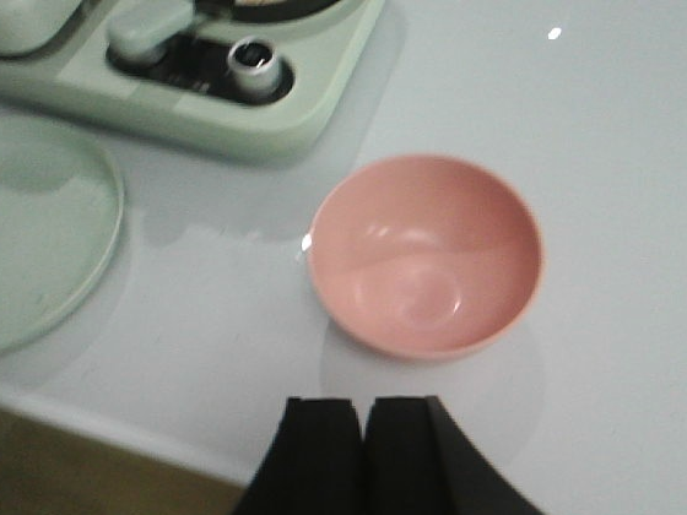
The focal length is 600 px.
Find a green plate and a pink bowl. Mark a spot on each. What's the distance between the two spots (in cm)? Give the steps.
Green plate: pixel (43, 189), depth ≈ 43.3 cm
Pink bowl: pixel (425, 256), depth ≈ 39.5 cm
Gap in the image plane ≈ 27.1 cm
Depth gap = 43.3 - 39.5 = 3.8 cm
Distance = √(gap in the image plane² + depth gap²) = √(27.1² + 3.8²) = 27.4 cm
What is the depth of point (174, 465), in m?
0.347
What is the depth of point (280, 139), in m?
0.395
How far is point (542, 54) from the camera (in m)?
0.510
